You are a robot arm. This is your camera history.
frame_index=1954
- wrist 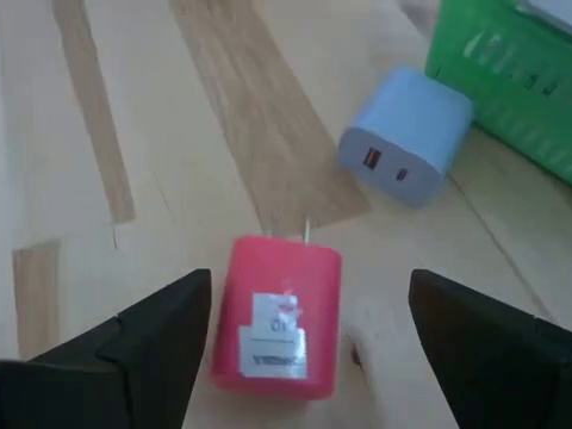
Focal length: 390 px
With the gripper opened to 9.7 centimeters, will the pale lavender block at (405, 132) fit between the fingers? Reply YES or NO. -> YES
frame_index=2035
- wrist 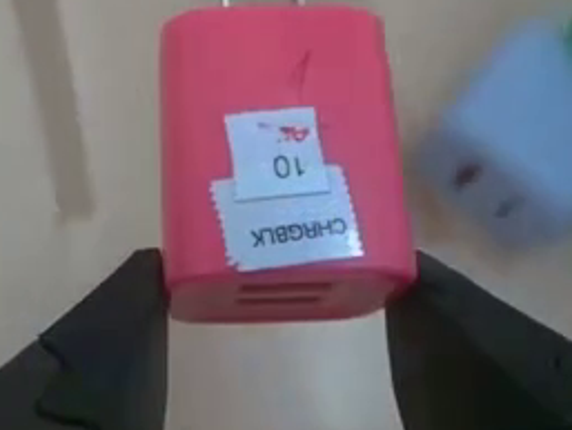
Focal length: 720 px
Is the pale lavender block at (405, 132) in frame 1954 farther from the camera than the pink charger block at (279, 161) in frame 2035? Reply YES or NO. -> YES
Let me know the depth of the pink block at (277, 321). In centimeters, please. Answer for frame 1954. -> approx. 10 centimeters
